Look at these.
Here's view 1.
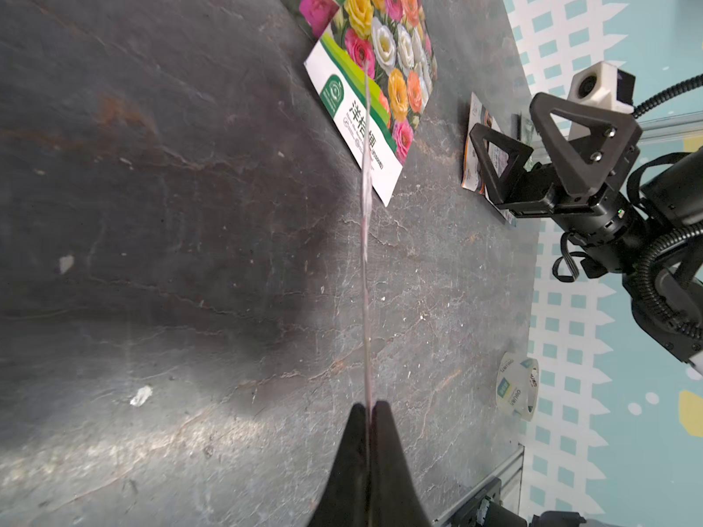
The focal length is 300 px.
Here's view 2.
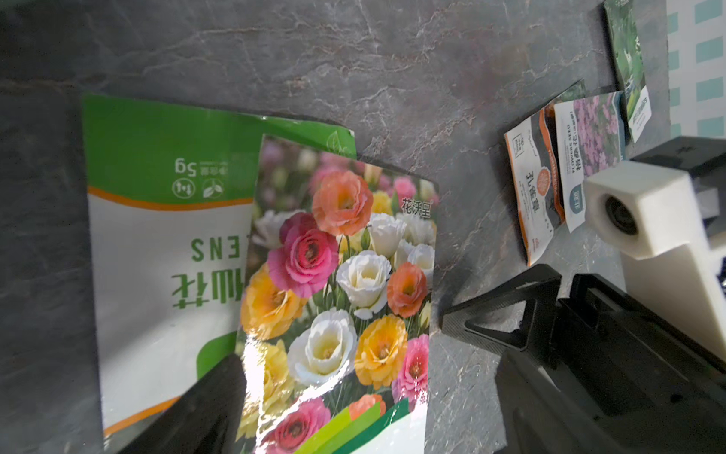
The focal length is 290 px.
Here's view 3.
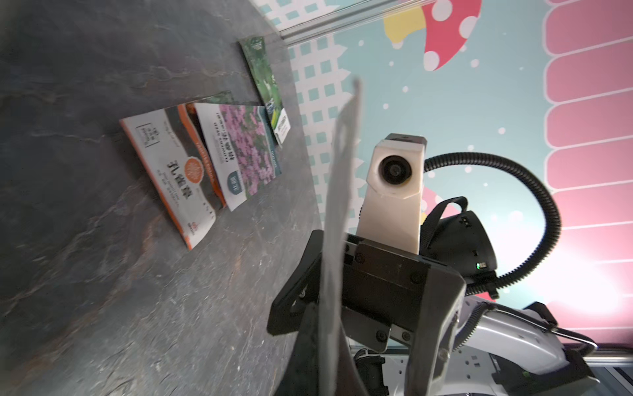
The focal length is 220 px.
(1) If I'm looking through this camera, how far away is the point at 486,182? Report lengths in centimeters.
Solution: About 62 cm.
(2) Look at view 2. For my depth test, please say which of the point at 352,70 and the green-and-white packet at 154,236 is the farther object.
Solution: The point at 352,70.
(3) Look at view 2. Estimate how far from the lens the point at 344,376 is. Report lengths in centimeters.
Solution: About 15 cm.
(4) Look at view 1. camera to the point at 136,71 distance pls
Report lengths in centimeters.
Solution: About 13 cm.
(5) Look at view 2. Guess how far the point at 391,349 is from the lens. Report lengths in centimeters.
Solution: About 17 cm.
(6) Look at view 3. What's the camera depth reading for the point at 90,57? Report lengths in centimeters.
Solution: About 15 cm.
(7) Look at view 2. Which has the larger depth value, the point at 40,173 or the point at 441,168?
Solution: The point at 441,168.
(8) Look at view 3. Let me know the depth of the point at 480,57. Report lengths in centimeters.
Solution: About 56 cm.
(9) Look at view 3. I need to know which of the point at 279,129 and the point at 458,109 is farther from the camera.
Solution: The point at 458,109.
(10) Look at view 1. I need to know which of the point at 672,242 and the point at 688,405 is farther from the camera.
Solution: The point at 688,405.
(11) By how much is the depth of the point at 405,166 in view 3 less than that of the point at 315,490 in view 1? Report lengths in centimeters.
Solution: 6 cm.
